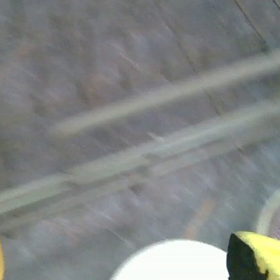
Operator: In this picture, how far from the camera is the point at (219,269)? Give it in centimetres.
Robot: 27.2
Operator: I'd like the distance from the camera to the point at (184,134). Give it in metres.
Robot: 0.369
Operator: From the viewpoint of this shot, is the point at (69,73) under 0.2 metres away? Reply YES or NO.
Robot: NO
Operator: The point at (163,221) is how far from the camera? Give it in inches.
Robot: 13.0
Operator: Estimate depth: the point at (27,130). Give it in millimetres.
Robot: 353
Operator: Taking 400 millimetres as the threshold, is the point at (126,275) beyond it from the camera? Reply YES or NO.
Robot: NO
